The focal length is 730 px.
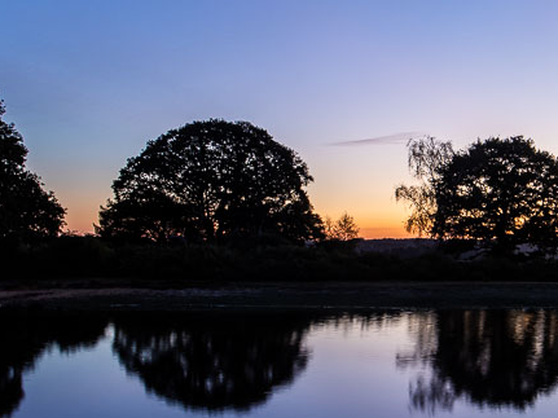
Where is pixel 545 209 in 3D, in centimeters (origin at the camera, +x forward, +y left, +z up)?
(5732, -2182, -4)

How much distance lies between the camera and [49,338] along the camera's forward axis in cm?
2996

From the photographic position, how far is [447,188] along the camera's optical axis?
6036cm

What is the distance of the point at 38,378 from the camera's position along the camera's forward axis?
21.5 metres

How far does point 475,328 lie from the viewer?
31.4m

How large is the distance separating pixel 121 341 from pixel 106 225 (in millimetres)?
35678

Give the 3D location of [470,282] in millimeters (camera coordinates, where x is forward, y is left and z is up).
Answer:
(49839, -13434, -5177)

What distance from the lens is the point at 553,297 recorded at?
4199 centimetres

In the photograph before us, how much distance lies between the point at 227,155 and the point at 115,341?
3412cm

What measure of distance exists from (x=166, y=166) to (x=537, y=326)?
38012 mm

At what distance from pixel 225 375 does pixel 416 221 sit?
42462 millimetres

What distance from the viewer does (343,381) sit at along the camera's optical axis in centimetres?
2007

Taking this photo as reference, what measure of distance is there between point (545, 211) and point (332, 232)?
84.2 ft

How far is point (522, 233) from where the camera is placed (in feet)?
187

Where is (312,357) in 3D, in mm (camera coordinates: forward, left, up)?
(24156, -1186, -4860)

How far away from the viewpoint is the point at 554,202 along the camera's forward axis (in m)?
57.4

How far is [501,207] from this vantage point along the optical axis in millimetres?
57613

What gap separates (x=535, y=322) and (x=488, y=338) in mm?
6286
